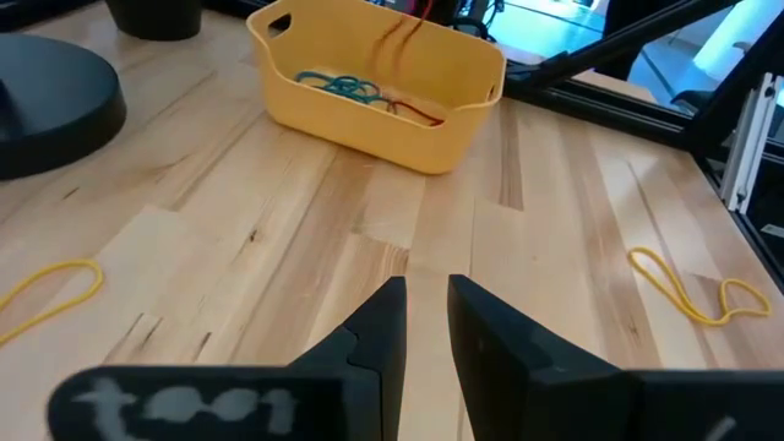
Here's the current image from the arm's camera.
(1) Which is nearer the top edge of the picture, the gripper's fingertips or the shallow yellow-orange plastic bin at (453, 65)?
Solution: the shallow yellow-orange plastic bin at (453, 65)
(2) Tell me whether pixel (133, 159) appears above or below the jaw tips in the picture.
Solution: above
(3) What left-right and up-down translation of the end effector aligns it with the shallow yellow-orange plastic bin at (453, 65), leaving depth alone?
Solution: 4.7 cm right and 7.0 cm up
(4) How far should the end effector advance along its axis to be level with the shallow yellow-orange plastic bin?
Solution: 32.5 cm
